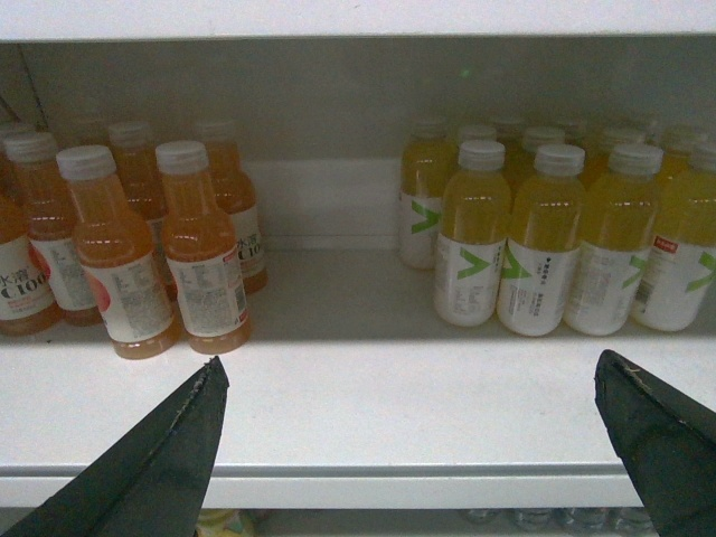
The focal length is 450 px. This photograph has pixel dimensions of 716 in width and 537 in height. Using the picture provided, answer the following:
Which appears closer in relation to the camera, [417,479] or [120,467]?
[120,467]

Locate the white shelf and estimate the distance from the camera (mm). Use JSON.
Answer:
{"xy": [369, 404], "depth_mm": 375}

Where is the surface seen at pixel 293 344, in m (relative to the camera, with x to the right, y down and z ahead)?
(-0.073, 0.065, 0.447)

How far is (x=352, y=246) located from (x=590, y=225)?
0.983 feet

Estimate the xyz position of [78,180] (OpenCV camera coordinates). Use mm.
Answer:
(-228, -77, 355)

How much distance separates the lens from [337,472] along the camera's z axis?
32.5 centimetres

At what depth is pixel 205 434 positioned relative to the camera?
88 mm

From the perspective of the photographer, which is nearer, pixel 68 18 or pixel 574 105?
pixel 68 18

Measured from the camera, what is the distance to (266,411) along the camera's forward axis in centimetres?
37.1

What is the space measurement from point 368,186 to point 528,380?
30.3cm

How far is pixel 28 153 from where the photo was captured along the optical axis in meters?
0.40

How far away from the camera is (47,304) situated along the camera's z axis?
461 mm

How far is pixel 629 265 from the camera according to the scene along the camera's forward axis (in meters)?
0.40

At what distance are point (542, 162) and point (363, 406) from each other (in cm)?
25.4

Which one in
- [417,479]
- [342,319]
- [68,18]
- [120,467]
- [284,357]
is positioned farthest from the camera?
[342,319]

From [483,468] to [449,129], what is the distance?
374 millimetres

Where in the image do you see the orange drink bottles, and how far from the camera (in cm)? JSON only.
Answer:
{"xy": [147, 247], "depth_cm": 39.6}

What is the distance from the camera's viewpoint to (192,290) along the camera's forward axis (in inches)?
15.63

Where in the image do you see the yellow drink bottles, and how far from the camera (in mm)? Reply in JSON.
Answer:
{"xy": [537, 235], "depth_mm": 398}

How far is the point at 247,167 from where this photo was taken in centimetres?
55.8
